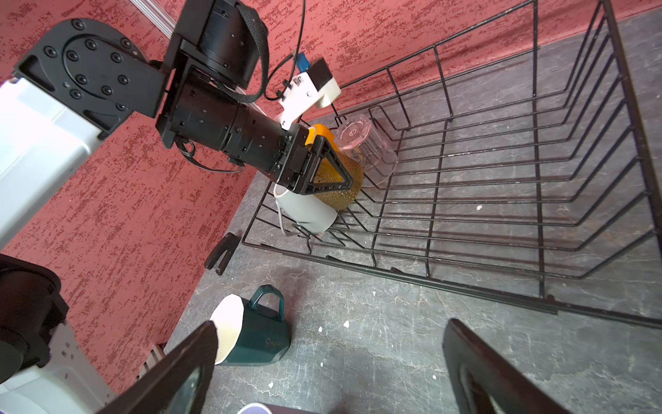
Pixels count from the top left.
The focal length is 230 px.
What vertical jog, in the gripper's frame, puts the fingertips in line with the teal mug @ <258, 337>? No need to be exact.

9 in down

Does the end effector need a leftward or rightward shift to align with the teal mug @ <258, 337>?

Left

How far in front of the end effector tip, along its axis, is the teal mug @ <258, 337>? No need to be exact.

6 in

